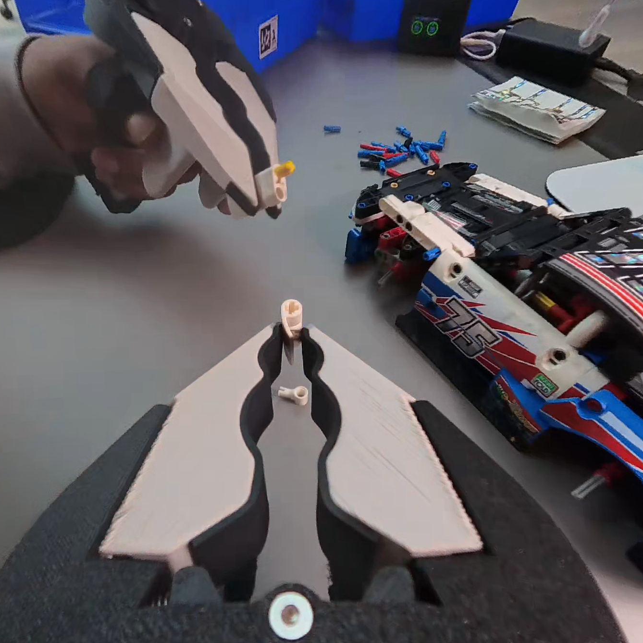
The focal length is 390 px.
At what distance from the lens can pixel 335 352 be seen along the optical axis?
0.116 meters

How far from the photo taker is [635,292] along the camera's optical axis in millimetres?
169

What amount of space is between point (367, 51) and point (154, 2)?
1.343 feet

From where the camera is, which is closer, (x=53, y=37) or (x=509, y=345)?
(x=509, y=345)

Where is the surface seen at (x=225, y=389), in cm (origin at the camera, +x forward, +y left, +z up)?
(9.7, 2.5, -1.8)

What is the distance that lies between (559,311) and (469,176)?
5.58 inches

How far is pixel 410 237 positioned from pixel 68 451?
0.228 meters

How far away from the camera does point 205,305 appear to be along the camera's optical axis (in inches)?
9.64

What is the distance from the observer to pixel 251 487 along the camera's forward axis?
0.070 metres

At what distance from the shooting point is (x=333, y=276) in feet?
0.884

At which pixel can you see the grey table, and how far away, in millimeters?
(34,329), 224 millimeters

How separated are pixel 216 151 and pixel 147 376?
12.0cm

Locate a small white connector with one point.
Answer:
[290, 315]

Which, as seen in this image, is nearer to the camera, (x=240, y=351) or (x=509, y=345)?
(x=240, y=351)

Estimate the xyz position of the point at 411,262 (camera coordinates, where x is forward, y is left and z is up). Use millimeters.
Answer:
(257, -56, 35)

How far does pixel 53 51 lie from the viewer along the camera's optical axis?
22.4 cm

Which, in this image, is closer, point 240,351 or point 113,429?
point 240,351

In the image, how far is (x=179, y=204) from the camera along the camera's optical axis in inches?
12.33

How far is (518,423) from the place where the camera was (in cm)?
19.1

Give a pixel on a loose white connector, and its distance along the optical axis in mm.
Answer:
[294,395], 200 mm
